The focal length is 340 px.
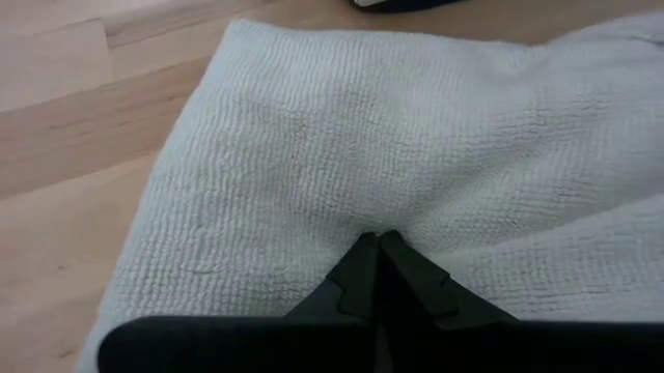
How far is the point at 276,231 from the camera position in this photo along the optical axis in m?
0.100

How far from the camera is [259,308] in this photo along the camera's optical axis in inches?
3.53

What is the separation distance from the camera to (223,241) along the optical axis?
96mm

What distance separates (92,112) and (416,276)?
0.146m

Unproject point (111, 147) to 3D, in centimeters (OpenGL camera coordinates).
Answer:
(-9.0, 1.7, -13.4)

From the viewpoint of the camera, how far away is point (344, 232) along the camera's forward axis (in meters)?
0.104

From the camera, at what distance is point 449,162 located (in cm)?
10.8

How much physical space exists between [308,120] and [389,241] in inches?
1.91

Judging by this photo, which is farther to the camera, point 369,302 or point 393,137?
point 393,137

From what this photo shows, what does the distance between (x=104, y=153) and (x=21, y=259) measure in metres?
0.047

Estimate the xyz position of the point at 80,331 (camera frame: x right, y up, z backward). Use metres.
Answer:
(-0.086, -0.048, -0.113)

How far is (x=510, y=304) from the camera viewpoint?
94 millimetres

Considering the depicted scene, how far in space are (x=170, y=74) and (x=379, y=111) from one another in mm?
95

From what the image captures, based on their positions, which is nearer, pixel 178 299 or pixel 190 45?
pixel 178 299

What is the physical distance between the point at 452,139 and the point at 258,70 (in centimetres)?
7.0

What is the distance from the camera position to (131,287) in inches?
3.49

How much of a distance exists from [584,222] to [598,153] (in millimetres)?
22

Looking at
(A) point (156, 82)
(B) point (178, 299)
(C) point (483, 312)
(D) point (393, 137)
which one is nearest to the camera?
(C) point (483, 312)

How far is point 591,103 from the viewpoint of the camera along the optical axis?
11.0 cm

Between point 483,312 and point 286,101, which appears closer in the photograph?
point 483,312

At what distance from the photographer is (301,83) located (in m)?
0.116

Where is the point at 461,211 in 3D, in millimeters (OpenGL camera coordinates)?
(40, -7, -105)

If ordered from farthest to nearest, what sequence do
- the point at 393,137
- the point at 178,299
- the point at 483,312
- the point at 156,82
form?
the point at 156,82
the point at 393,137
the point at 178,299
the point at 483,312
